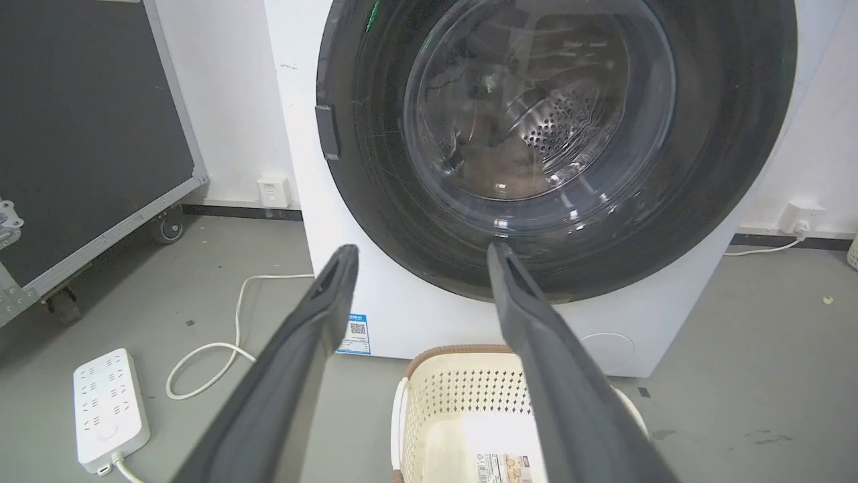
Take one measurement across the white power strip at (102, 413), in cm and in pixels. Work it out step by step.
Physical size ≈ 11.4 cm
Opposite edges: (75, 420), (143, 404)
Size in the image = √((143 − 75)² + (420 − 404)²) = 70 px
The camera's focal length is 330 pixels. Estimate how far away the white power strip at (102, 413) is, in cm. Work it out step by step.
Distance = focal length × physical size / size in the image = 330 × 11.4 / 70 = 53.7 cm
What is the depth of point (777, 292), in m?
0.825
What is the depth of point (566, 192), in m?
0.452
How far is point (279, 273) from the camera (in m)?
0.908
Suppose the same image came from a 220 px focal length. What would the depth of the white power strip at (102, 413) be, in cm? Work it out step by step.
Distance = focal length × physical size / size in the image = 220 × 11.4 / 70 = 35.8 cm
